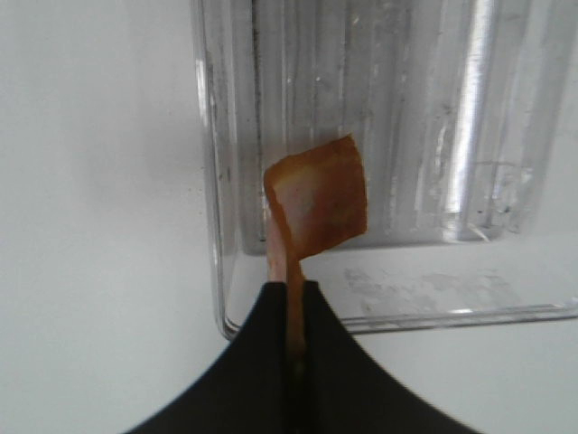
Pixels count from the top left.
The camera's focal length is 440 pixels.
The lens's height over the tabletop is 17.2 centimetres.
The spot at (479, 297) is 3.6 centimetres above the tabletop.
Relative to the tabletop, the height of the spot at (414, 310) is 4.1 centimetres.
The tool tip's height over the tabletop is 7.0 centimetres.
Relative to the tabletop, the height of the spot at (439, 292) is 3.2 centimetres.
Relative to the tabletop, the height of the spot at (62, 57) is 0.0 centimetres.
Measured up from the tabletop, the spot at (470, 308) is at 4.2 centimetres.
